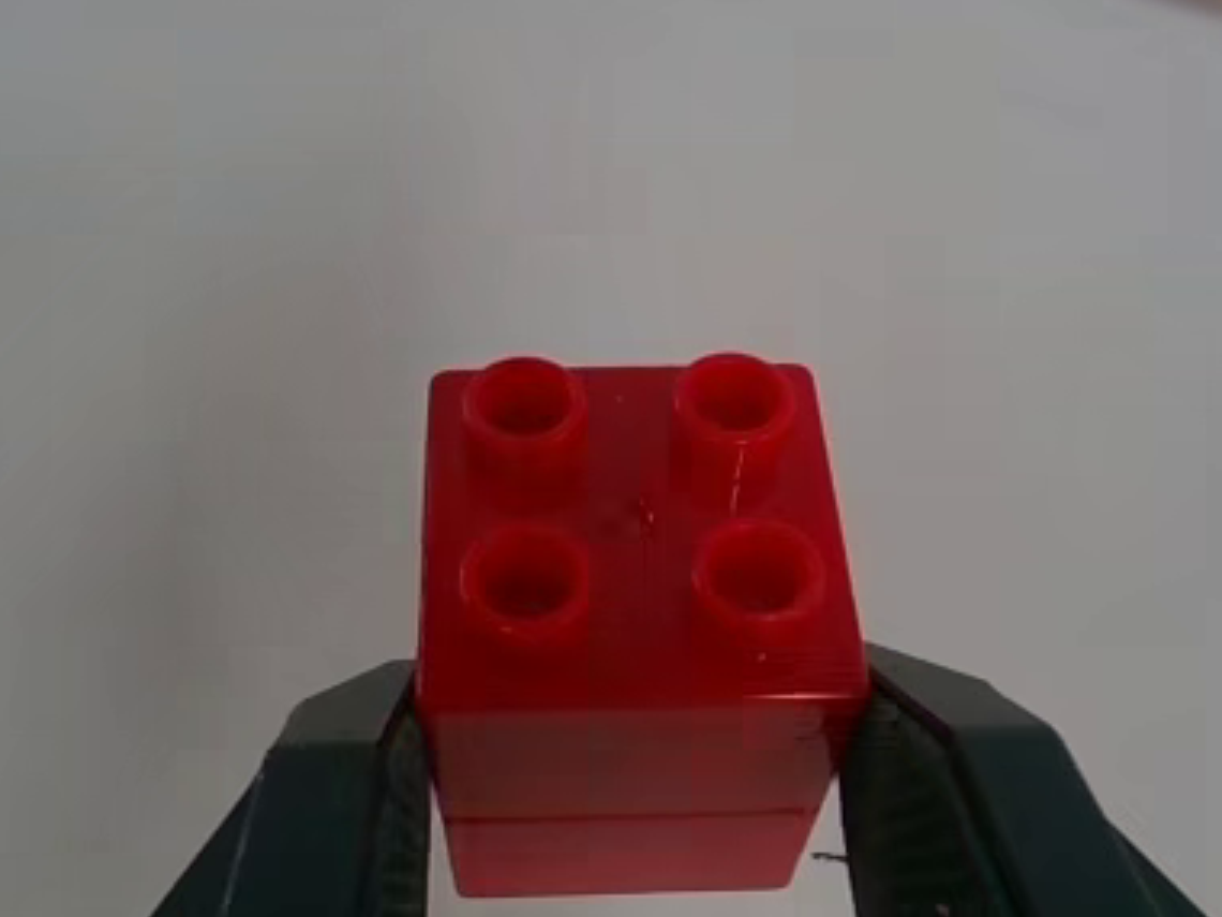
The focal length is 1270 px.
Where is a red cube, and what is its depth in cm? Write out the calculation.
Pixel: (635, 625)
Edge pixels: (418, 629), (855, 622)
Apparent span = sqrt((855 - 418)**2 + (629 - 622)**2) = 437 px
Actual span ~ 3.0 cm
Distance = focal length * actual span / apparent span = 1270 * 3.0 / 437 = 8.7 cm
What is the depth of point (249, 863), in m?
0.068
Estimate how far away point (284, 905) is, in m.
0.066
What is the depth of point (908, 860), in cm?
7.8
